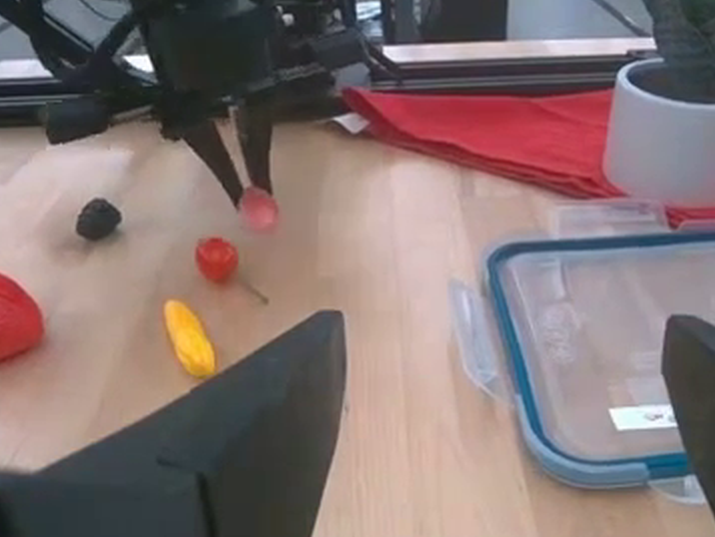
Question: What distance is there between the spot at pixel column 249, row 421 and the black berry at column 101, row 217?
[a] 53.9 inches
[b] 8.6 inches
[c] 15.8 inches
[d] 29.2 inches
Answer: [c] 15.8 inches

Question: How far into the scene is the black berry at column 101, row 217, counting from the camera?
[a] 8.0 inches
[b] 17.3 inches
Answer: [b] 17.3 inches

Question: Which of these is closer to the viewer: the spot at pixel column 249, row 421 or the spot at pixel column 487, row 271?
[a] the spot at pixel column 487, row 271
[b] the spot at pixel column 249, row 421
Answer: [b] the spot at pixel column 249, row 421

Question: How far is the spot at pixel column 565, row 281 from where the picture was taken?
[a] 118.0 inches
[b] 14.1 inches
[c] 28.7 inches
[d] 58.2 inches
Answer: [b] 14.1 inches

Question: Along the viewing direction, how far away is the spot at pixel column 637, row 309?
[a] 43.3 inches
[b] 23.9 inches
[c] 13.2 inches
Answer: [c] 13.2 inches

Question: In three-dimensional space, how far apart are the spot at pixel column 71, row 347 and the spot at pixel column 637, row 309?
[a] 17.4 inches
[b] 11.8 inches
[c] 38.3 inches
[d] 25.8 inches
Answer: [b] 11.8 inches

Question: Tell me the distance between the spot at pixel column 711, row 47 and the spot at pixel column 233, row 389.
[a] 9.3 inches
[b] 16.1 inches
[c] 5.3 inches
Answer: [b] 16.1 inches

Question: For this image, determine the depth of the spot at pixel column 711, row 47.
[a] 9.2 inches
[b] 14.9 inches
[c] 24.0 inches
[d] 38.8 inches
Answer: [b] 14.9 inches

